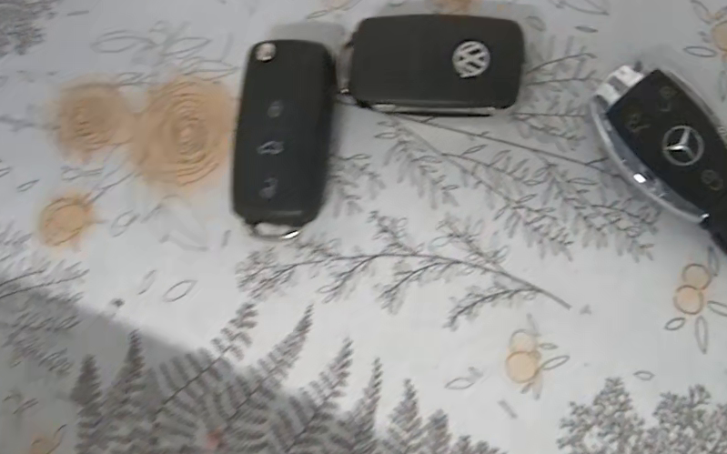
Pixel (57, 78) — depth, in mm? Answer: 272 millimetres.
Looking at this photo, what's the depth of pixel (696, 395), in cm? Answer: 19.4 centimetres.
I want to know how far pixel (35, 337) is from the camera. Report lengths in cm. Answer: 25.8 centimetres.
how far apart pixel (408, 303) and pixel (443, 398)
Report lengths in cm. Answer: 3.3 centimetres.
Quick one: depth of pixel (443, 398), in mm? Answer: 216 millimetres.
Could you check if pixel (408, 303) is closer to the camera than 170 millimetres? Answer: No.
